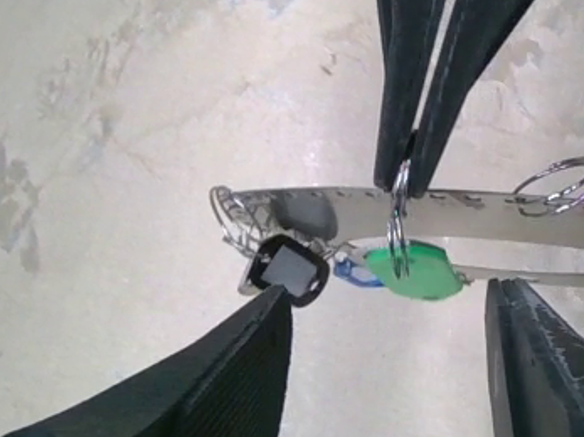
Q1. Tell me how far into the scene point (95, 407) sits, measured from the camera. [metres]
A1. 0.092 m

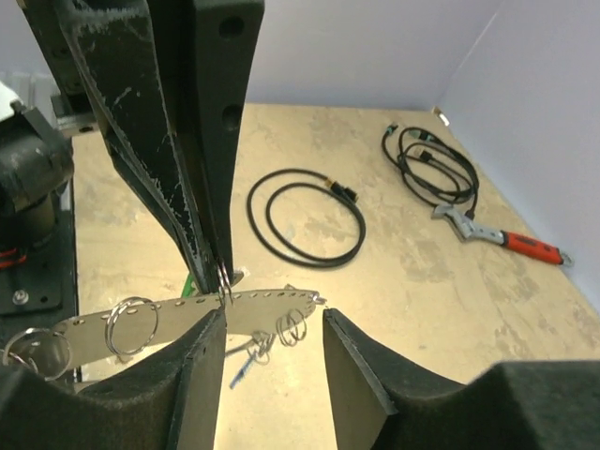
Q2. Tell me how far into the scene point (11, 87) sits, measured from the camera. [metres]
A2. 0.551 m

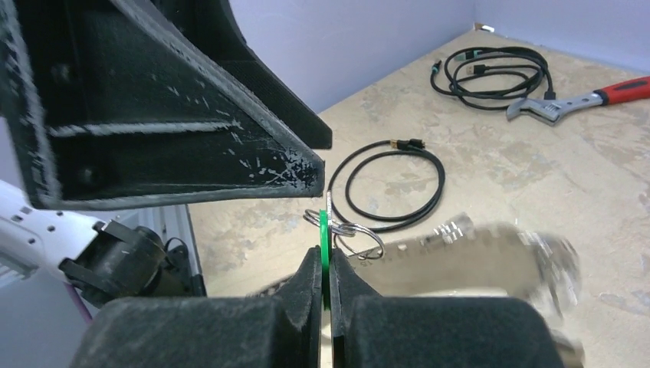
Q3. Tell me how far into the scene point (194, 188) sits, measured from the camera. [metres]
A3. 0.110 m

